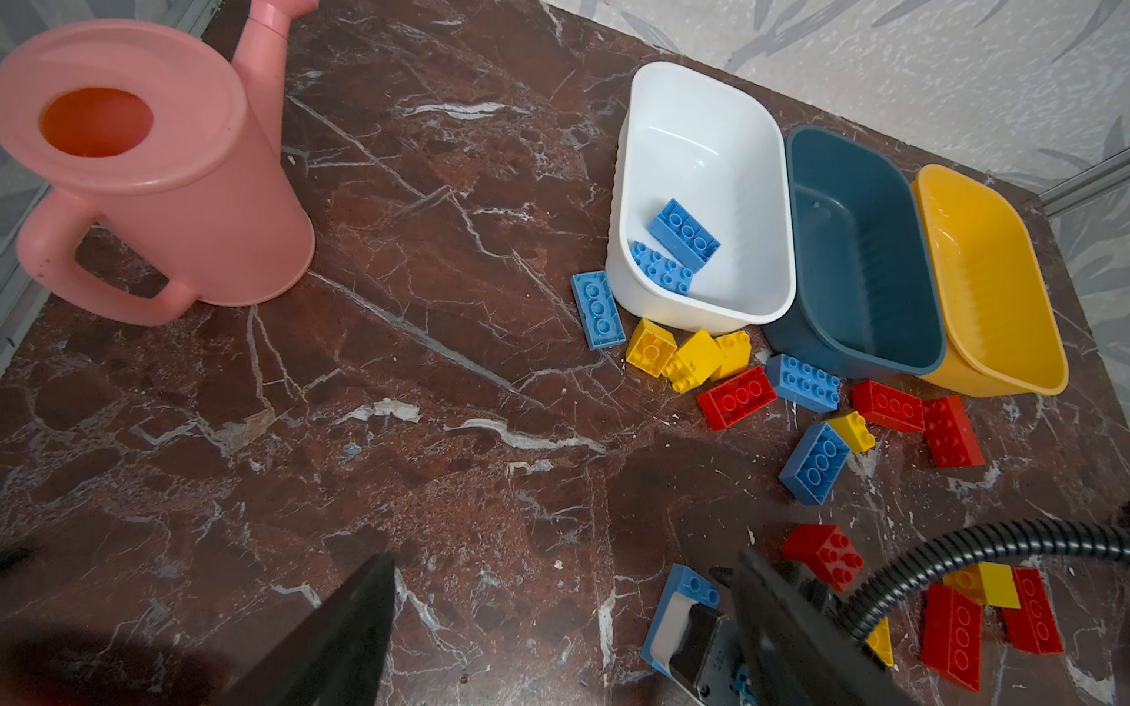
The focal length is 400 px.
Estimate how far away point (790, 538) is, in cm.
33.3
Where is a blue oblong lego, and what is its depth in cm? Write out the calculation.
Pixel: (818, 459)
Endpoints: (793, 451), (838, 477)
Span in pixels = √((838 − 793)² + (477 − 451)²) = 52 px
True span ≈ 4.4 cm
Depth = focal length × true span / span in pixels = 400 × 4.4 / 52 = 33.8 cm
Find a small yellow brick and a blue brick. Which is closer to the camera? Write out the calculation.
Small yellow brick: at (653, 346), depth ≈ 33.1 cm
Blue brick: at (680, 233), depth ≈ 37.9 cm
Compare the depths: 33.1 < 37.9
Answer: small yellow brick
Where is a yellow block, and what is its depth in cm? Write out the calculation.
Pixel: (696, 361)
Endpoints: (672, 382), (715, 343)
Span in pixels = √((715 − 672)² + (382 − 343)²) = 58 px
True span ≈ 4.8 cm
Depth = focal length × true span / span in pixels = 400 × 4.8 / 58 = 33.1 cm
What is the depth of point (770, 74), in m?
0.535
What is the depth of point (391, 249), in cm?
32.1
